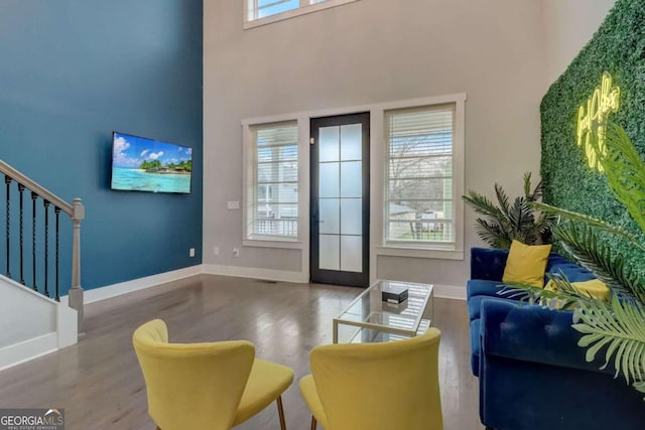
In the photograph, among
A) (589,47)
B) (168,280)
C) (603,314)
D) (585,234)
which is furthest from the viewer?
(168,280)

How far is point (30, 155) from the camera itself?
3400 millimetres

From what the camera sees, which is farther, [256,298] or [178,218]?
[178,218]

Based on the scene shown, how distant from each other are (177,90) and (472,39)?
4.23 metres

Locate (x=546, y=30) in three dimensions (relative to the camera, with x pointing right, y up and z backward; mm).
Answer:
(2500, 2056, -3680)

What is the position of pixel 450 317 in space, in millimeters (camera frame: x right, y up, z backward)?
(1342, -1074, -3447)

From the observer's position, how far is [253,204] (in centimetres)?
549

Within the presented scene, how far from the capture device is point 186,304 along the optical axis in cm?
387

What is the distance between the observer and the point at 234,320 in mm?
3348

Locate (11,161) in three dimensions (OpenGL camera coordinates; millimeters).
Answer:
(-3062, 526, -3250)

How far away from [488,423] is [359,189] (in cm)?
350

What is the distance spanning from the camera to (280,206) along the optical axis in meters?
5.30

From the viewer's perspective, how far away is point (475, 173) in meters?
4.09

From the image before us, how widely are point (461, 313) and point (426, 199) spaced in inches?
59.4

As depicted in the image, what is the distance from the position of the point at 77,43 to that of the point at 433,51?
4.27 m

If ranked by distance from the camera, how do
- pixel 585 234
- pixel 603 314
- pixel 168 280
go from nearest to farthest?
pixel 603 314 → pixel 585 234 → pixel 168 280

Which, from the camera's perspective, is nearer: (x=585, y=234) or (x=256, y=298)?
(x=585, y=234)

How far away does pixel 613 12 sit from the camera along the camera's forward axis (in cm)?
205

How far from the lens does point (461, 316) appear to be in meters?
3.47

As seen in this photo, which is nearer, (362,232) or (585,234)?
(585,234)

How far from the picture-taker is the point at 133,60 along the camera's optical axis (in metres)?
4.39

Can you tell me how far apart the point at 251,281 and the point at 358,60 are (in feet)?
11.8

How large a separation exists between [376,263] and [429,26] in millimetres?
3188
